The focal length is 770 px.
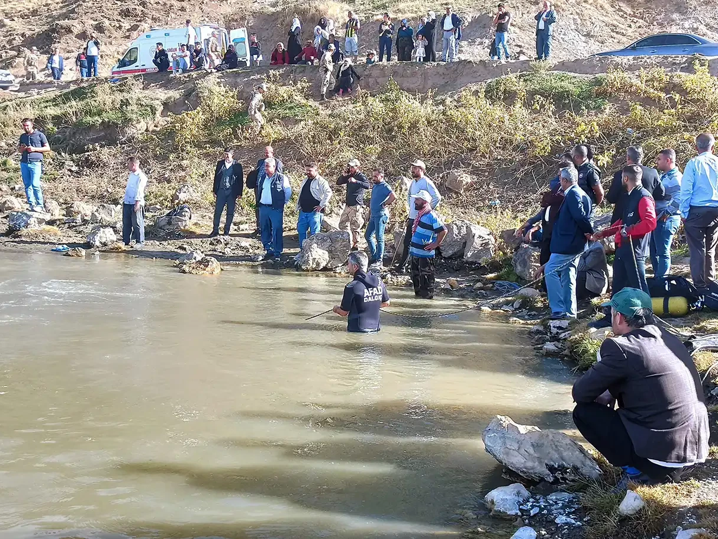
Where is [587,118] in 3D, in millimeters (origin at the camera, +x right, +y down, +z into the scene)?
(5324, -3525, 18117)

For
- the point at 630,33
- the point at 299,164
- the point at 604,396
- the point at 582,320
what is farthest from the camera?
the point at 630,33

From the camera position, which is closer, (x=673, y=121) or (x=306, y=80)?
(x=673, y=121)

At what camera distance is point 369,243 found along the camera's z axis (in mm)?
13395

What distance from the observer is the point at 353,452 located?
5731mm

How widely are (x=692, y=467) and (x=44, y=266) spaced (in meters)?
11.6

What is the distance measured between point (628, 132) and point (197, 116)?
11872 mm

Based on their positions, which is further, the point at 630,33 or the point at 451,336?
the point at 630,33

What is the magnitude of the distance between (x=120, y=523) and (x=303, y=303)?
654cm

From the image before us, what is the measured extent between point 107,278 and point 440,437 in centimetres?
812

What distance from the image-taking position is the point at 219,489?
16.7 ft

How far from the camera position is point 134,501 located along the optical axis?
193 inches

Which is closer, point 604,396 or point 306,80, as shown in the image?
point 604,396

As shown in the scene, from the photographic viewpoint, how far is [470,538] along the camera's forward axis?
4530mm

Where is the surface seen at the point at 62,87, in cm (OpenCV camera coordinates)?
(-1070, -654, 2774)

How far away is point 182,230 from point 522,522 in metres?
12.8

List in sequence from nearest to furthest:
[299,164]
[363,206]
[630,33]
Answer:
[363,206] → [299,164] → [630,33]

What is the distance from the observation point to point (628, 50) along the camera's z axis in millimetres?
22783

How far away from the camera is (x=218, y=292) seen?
11.7m

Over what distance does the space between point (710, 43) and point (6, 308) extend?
19292 mm

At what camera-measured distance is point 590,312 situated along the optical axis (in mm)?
9483

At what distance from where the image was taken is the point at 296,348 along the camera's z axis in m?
8.54

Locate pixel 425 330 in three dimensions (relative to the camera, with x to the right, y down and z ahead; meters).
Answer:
(0.82, 0.75, 9.57)
